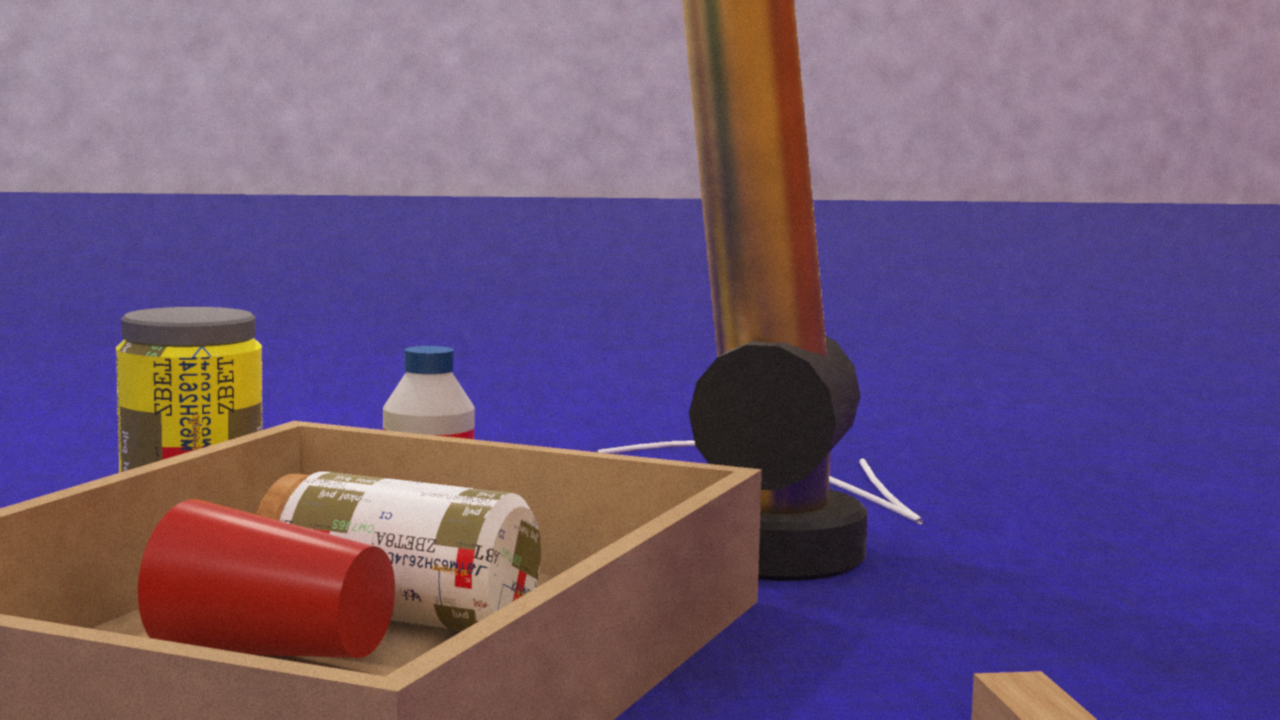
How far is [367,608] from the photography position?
836 mm

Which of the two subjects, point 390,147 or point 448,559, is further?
point 390,147

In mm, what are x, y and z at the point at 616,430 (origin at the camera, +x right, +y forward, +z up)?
(-19, 1471, -58)

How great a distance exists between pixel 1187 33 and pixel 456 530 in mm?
4206

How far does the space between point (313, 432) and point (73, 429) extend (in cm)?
44.0

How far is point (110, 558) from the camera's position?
36.12 inches

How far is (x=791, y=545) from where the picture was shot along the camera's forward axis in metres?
1.026

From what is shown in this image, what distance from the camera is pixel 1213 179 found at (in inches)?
187.54

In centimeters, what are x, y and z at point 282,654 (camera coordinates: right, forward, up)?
(-16.8, 84.0, -13.9)

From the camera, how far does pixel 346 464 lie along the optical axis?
1066 mm

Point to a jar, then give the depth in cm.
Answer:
[424, 540], 88.7 cm

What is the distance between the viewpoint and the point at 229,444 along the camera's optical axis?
1.015m

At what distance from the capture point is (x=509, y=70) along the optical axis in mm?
4383

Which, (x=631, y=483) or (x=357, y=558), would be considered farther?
(x=631, y=483)

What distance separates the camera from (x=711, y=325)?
2.129 meters

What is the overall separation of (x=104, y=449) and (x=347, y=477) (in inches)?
19.30

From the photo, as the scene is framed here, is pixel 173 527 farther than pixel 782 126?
No

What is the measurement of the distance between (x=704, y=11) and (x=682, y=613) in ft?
1.162
